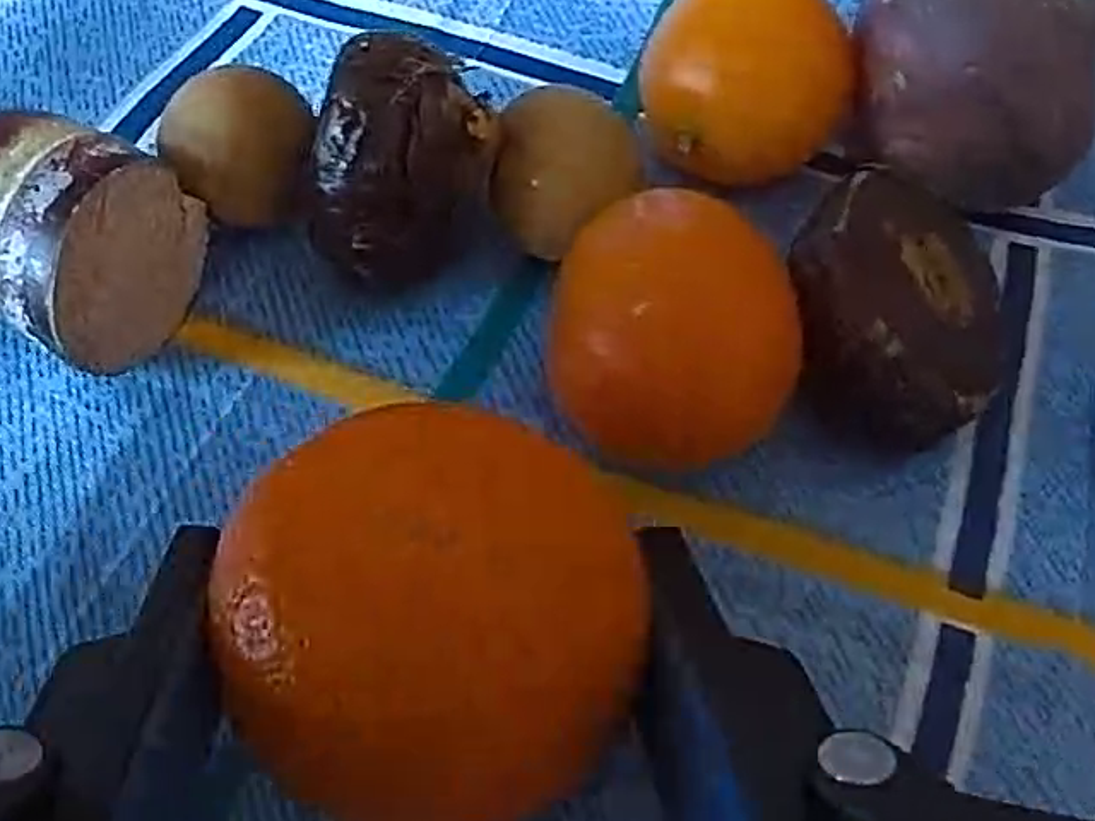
Would the big orange @ column 430, row 616 need a longer hook than the dark wrinkled fruit @ column 397, row 158 to pull it in to the camera?
A: no
B: yes

A

If a tracker's offset is estimated x minus true x (rightward positive), and it put the estimate on the dark brown fruit @ column 893, row 310 when the truth was the dark wrinkled fruit @ column 397, row 158, is the offset positive or negative?
A: negative
B: positive

B

In the camera's image, would moving the dark brown fruit @ column 893, row 310 straight to the left head it toward the big orange @ column 430, row 616?
A: yes
B: no

A

Sorting the dark wrinkled fruit @ column 397, row 158 and the big orange @ column 430, row 616 by pixel row counted from the top, smallest first, which ends up first in the list: the dark wrinkled fruit @ column 397, row 158 or the big orange @ column 430, row 616?
A: the dark wrinkled fruit
B: the big orange

A

If a ripple spread out evenly in all directions from the camera, which object would it pass second, the big orange @ column 430, row 616 or the dark wrinkled fruit @ column 397, row 158?
A: the big orange
B: the dark wrinkled fruit

B

